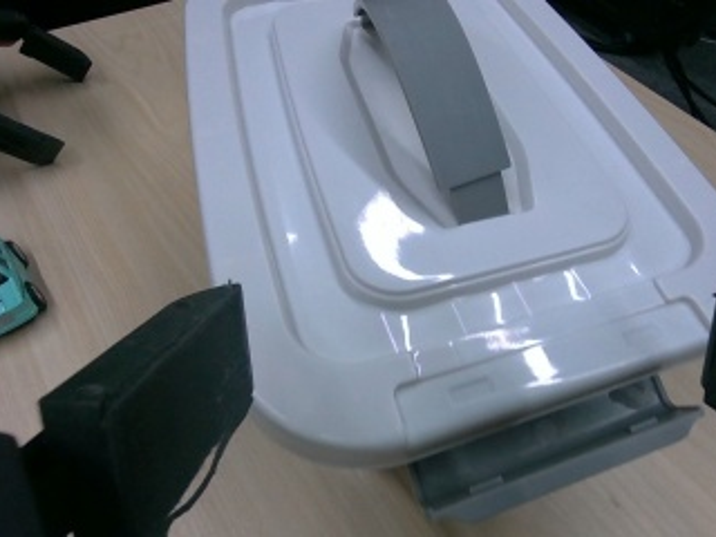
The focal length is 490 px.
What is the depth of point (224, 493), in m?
0.22
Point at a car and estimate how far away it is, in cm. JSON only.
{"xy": [3, 300], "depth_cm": 24.5}
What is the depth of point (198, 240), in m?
0.30
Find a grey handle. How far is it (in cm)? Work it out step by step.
Position in the image: (415, 25)
Edges: (414, 115), (483, 83)
Span in pixels = √((483 - 414)² + (115 - 83)²) = 76 px
Actual span ≈ 2.5 cm
Distance = focal length × actual span / span in pixels = 490 × 2.5 / 76 = 16.1 cm
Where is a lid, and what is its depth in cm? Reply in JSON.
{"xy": [448, 314], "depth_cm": 13.9}
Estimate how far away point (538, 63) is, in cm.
20.7
